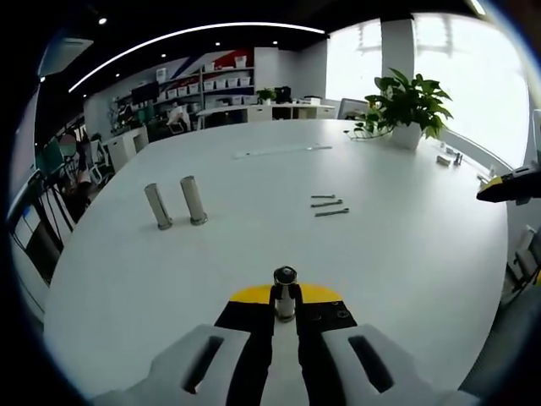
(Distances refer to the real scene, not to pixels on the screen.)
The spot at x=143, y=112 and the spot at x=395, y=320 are one hundred sixty inches apart.
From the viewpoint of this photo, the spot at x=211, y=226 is nine inches away.
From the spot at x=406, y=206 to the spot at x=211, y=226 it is twelve inches.
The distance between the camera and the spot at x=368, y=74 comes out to eighty-eight inches.
